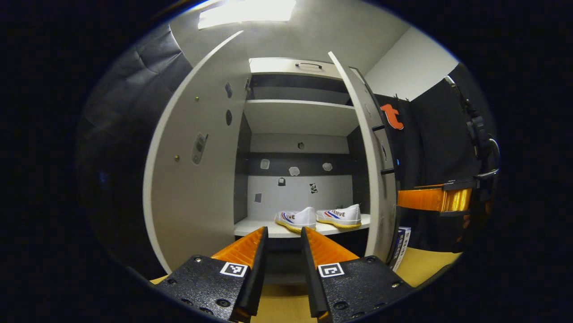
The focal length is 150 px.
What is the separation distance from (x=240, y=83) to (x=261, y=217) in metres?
0.571

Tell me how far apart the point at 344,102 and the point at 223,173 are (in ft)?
2.155

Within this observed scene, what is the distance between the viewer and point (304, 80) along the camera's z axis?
1.644 feet

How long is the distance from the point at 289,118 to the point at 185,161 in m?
0.452

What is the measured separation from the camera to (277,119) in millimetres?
539

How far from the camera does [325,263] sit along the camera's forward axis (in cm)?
7.5

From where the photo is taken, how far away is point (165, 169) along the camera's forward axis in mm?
113

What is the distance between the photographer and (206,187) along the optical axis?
20.3 cm

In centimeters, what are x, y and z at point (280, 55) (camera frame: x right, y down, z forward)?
(-7.2, -145.4, 123.1)

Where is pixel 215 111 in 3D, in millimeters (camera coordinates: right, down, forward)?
(-131, -111, 228)

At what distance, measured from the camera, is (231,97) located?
298 millimetres

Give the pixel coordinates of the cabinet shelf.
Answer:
[254, 227]

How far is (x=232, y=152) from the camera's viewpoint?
328mm

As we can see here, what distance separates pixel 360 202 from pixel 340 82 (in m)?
0.587

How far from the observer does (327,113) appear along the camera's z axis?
487 mm

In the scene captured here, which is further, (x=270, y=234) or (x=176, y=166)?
(x=270, y=234)

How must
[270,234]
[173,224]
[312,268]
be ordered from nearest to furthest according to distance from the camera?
[312,268], [173,224], [270,234]
